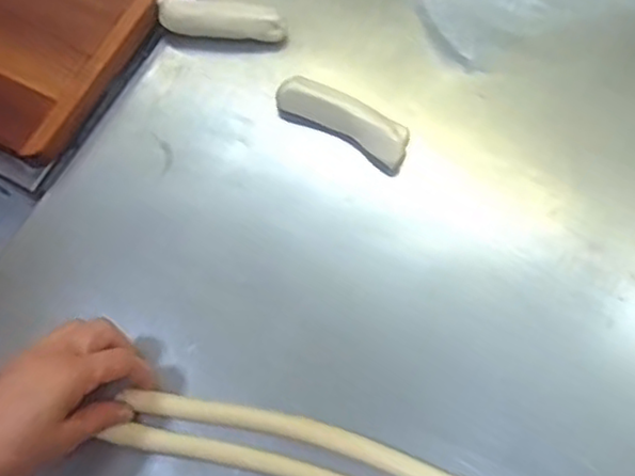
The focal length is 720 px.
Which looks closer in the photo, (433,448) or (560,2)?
(433,448)

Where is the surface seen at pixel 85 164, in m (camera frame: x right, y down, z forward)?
(-0.192, -0.061, 0.596)

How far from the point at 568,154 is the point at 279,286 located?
26.1cm

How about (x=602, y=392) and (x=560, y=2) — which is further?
(x=560, y=2)

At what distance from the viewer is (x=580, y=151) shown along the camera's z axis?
0.583 m

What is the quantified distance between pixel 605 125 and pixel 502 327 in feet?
0.626

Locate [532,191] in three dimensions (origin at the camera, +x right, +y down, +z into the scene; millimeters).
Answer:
(175, -38, 580)

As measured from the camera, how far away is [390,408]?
21.48 inches

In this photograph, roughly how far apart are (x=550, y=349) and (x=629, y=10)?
0.299 metres

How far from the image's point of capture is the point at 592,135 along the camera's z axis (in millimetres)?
584

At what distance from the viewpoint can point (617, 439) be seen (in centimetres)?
52.0

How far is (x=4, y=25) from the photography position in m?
0.662

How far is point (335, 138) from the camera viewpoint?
1.964 ft

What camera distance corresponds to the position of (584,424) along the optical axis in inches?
20.75

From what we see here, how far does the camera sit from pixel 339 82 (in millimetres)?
614

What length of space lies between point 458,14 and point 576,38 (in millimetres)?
103

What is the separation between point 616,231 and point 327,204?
0.232 metres

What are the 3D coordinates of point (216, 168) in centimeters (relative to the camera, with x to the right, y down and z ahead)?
(-8.4, -5.8, 59.2)

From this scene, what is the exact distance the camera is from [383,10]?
62.8 cm

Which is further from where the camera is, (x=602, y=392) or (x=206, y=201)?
(x=206, y=201)

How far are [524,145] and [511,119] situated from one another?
2.5cm
